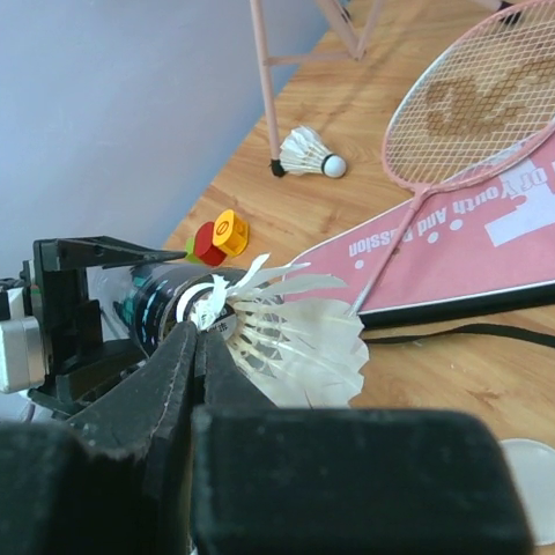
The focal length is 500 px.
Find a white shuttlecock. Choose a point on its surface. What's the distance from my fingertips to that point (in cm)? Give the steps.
Where the fingertips would meet: pixel (198, 335), depth ≈ 14.9 cm
White shuttlecock: pixel (306, 155), depth ≈ 63.5 cm
Ahead = object depth - fingertip depth = 63.5 - 14.9 = 48.6 cm
Right of the fingertips ≈ 12.0 cm
Down from the fingertips ≈ -17.1 cm
Distance = √(ahead² + right² + down²) = √(48.6² + 12.0² + (-17.1)²) = 52.9 cm
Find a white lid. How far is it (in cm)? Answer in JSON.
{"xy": [545, 474], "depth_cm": 32.0}
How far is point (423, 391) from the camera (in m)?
0.408
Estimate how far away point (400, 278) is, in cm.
46.6
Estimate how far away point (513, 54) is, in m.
0.503
